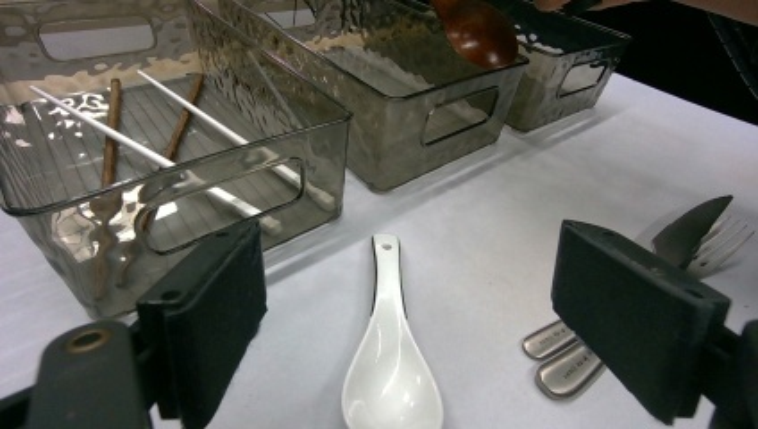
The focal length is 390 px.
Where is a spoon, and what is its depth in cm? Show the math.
Position in the image: (480, 31)
Endpoints: (446, 33), (513, 33)
Apparent span = 513 - 446 = 67 px
Actual span ≈ 5.2 cm
Depth = focal length * actual span / apparent span = 390 * 5.2 / 67 = 30.3 cm
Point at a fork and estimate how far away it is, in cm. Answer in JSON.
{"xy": [574, 367], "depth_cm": 19.4}
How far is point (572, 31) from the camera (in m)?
0.44
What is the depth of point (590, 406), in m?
0.18
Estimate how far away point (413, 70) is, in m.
0.43
